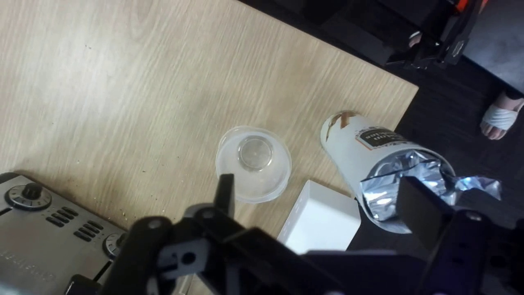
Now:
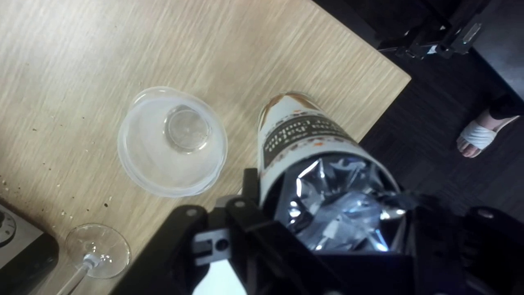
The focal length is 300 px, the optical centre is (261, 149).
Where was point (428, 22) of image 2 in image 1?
[424, 41]
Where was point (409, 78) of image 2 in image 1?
[417, 87]
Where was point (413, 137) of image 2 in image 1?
[436, 129]
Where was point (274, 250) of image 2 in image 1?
on the gripper
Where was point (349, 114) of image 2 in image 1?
[376, 121]
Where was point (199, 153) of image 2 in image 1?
[266, 169]
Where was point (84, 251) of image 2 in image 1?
hidden
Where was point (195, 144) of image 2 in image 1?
[262, 163]
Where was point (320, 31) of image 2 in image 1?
[343, 66]
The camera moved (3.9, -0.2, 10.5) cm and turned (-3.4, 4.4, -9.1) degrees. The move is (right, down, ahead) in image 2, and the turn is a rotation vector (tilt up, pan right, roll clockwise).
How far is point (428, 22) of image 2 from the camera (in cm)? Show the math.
Same point in image 1: (424, 41)
Lens distortion: small
Without the rotation = (424, 41) rotated by (3.4, -4.4, 9.1) degrees = (414, 50)
Disparity in y = 50 - 22 = 28 px
Pixels from centre = 50 - 149 = -99 px
Depth = (focal length * move down - pixels from centre * move ahead) / disparity = (300 * (-0.2) - (-99) * 10.5) / 28 = (-60 - (-1039.5)) / 28 = 979.5 / 28 = 35.0 cm
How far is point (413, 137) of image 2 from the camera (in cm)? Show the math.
Same point in image 1: (436, 129)
Lens distortion: small
Without the rotation = (436, 129) rotated by (3.4, -4.4, 9.1) degrees = (409, 137)
Disparity in x = 409 - 413 = -4 px, too small to triangulate
Depth ≈ 111.0 cm
